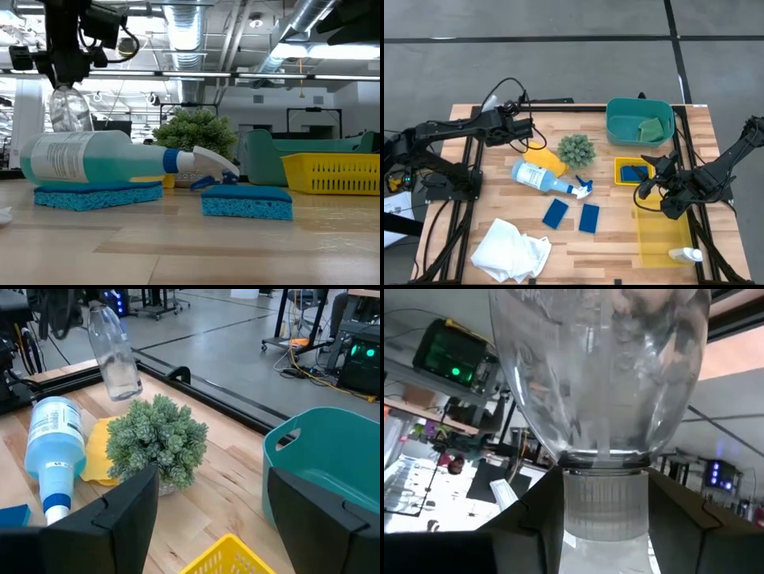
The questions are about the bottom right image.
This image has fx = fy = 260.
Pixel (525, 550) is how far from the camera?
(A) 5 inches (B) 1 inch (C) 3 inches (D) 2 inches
(D)
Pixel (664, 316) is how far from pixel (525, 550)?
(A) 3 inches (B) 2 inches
(A)
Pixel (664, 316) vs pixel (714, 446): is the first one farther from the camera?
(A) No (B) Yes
(A)
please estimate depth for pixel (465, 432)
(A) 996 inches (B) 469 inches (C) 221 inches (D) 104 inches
(D)
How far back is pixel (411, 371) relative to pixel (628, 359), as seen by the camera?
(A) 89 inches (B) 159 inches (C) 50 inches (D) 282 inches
(A)
